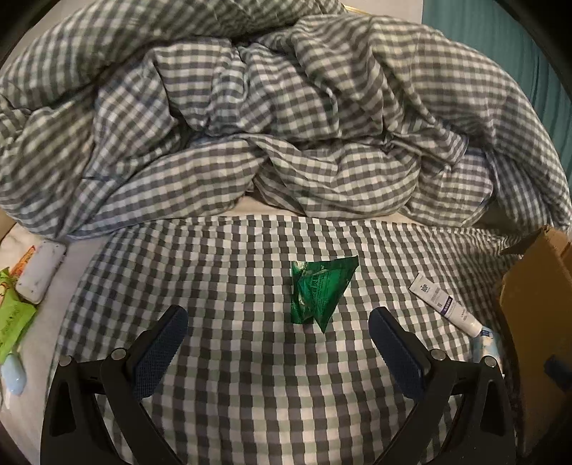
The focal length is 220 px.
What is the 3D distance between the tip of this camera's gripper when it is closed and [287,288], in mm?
87

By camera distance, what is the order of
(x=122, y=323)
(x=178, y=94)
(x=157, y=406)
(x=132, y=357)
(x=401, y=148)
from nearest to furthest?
(x=132, y=357)
(x=157, y=406)
(x=122, y=323)
(x=178, y=94)
(x=401, y=148)

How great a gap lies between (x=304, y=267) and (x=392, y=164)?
0.20 meters

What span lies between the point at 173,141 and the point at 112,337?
10.31 inches

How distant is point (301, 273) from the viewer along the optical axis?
0.22 metres

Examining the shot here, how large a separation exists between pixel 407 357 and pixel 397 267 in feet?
0.67

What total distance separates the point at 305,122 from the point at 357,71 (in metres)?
0.09

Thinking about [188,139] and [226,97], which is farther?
[188,139]

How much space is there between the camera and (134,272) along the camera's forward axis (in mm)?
205

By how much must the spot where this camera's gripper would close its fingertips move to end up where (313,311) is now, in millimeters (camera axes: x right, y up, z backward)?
(30, -21, -48)

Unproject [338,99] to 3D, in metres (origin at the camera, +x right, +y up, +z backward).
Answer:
(0.071, 0.169, -0.210)

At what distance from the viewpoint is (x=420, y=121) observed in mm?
210

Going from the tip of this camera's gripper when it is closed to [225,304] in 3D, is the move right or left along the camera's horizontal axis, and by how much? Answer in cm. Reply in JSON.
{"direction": "left", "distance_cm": 5.0}

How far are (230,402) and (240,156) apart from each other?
0.826ft

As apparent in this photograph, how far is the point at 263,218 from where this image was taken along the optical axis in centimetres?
27.0

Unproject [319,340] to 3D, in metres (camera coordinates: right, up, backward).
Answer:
(0.037, -0.085, -0.180)

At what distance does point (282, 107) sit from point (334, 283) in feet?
0.68

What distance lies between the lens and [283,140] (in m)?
0.26

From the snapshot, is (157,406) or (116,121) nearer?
(157,406)

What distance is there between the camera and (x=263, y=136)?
9.73 inches

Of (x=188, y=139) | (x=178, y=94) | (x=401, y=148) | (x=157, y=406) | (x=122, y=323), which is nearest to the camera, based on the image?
(x=157, y=406)

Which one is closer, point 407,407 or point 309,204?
point 407,407

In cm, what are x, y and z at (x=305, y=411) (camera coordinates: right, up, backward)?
(2.2, -12.8, -13.3)

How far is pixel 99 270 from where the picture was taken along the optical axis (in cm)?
19.0

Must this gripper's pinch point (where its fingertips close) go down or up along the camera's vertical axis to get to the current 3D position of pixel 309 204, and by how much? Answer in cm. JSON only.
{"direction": "up", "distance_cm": 8.7}

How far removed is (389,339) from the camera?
0.09 meters

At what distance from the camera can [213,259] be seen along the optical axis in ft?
0.78
